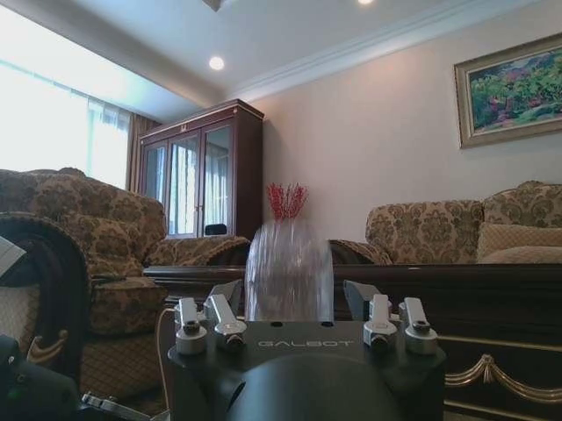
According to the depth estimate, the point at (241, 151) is 3.2 m from the camera.
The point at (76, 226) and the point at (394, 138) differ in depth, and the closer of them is the point at (76, 226).
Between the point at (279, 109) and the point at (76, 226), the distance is 2.4 m.
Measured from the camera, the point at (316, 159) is 3.1 m away.
